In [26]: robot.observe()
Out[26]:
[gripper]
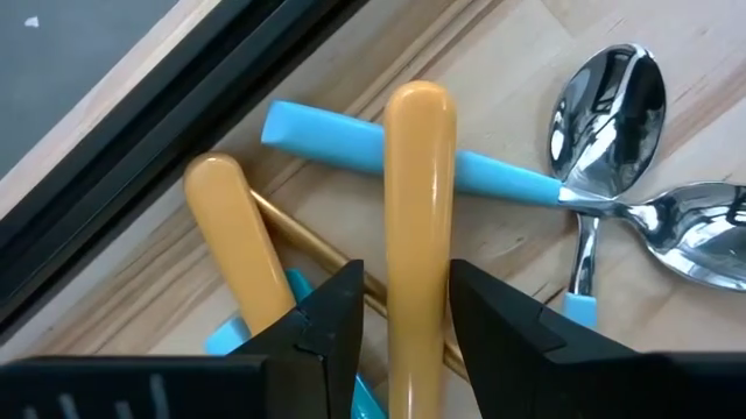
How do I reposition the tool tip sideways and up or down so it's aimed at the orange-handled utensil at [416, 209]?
0.0 centimeters to the right, 2.3 centimeters up
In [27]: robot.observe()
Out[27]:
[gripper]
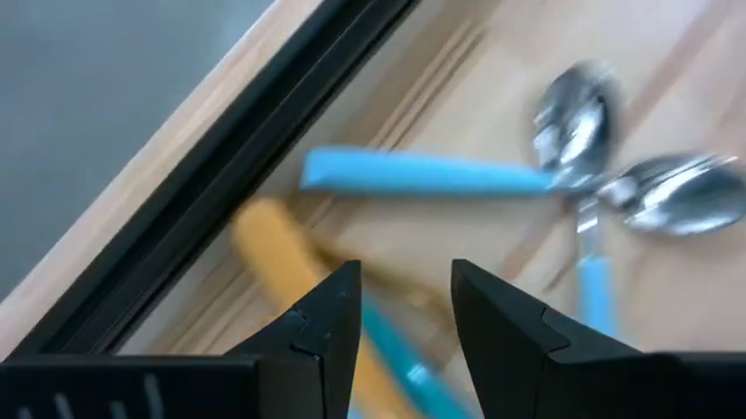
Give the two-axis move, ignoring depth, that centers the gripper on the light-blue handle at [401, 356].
0.1 centimeters to the left, 3.5 centimeters down
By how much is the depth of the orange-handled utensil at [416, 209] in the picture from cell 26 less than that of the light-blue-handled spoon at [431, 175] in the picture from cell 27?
3.6 centimeters
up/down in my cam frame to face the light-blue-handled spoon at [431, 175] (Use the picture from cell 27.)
Up
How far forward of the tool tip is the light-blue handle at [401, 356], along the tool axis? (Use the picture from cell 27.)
About 0.8 centimeters
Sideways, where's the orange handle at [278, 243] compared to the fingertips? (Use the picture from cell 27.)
4.3 centimeters to the left
